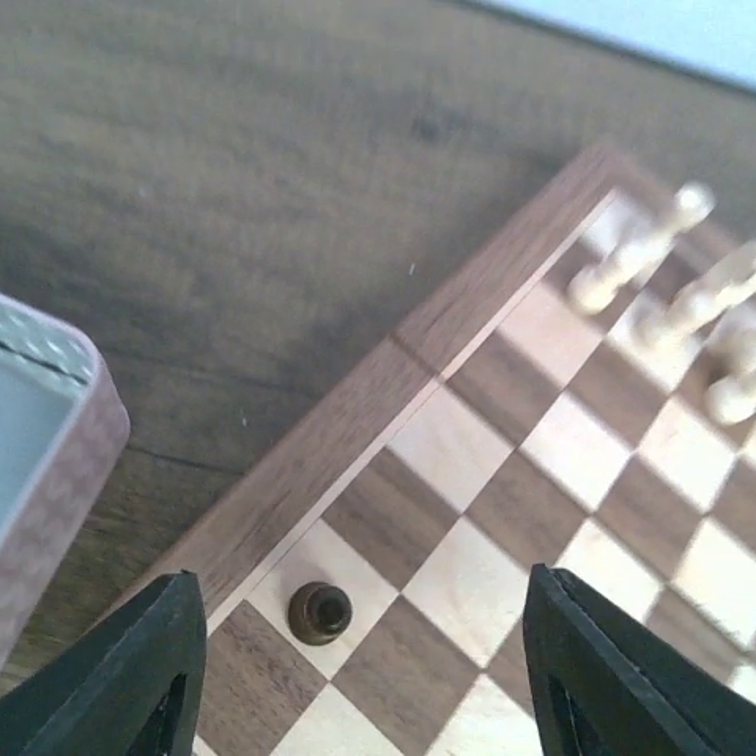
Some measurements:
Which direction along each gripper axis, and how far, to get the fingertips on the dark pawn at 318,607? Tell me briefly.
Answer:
Move 11 mm left, 35 mm down and 35 mm forward.
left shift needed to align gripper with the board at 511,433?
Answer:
no
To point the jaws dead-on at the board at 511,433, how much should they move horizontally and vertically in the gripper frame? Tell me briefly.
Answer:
Shift 47 mm right and 26 mm down.
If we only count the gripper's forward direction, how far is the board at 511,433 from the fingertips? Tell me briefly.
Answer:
Looks like 100 mm.
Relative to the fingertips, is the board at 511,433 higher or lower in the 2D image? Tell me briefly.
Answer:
The board at 511,433 is higher in the 2D image.
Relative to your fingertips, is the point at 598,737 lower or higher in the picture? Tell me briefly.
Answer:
In the picture, the point at 598,737 appears lower than the fingertips.
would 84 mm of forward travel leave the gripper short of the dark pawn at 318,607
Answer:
no
